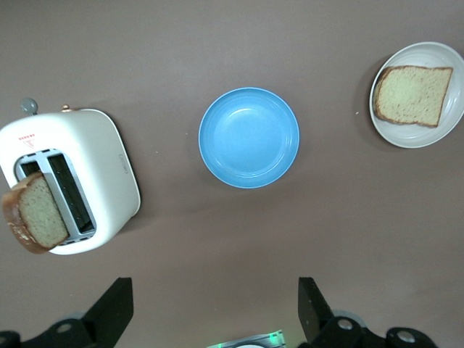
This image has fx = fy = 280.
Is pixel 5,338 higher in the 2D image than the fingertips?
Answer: No.
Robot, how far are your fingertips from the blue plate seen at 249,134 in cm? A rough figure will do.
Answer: Estimated at 43 cm.
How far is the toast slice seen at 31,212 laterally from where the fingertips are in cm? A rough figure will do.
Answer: Just about 27 cm left.
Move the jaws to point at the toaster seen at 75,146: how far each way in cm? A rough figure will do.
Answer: 23 cm left and 8 cm up should do it.
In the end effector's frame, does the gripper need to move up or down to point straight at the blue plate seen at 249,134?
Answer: In the tool frame, the vertical direction toward the blue plate seen at 249,134 is up.
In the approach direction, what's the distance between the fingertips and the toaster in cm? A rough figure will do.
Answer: 26 cm forward.
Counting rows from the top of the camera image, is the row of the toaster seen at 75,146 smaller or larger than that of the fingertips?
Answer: The row number is smaller for the toaster seen at 75,146.
